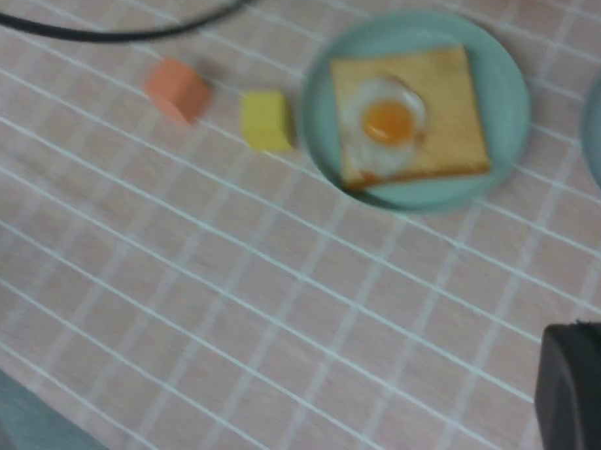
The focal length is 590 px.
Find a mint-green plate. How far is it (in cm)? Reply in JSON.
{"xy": [409, 31], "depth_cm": 52.5}
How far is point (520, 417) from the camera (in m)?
0.41
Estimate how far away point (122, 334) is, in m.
0.47
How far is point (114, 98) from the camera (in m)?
0.55
